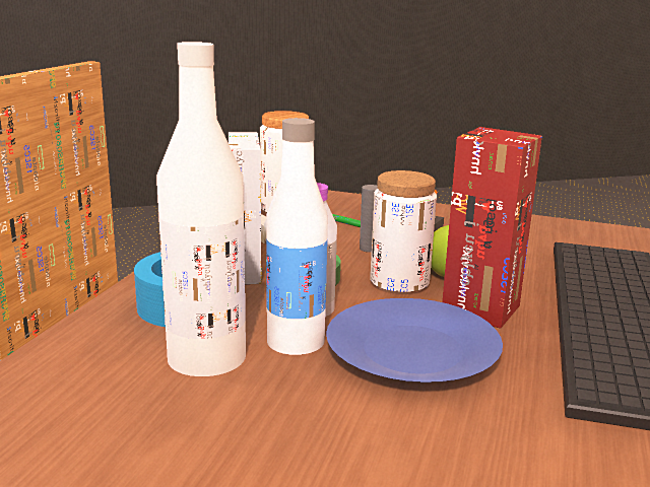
pixel 603,278 to the box at 491,221 depth separation = 12.8 cm
the bottle at 201,229/the cylinder at 367,217 closer to camera = the bottle
the cylinder at 367,217 → the box at 491,221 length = 25.3 cm
est. distance pixel 603,278 to the bottle at 201,229 = 52.4 cm
farthest of pixel 240,291 and pixel 18,202 = pixel 18,202
pixel 505,236 distance from viewpoint = 76.3 cm
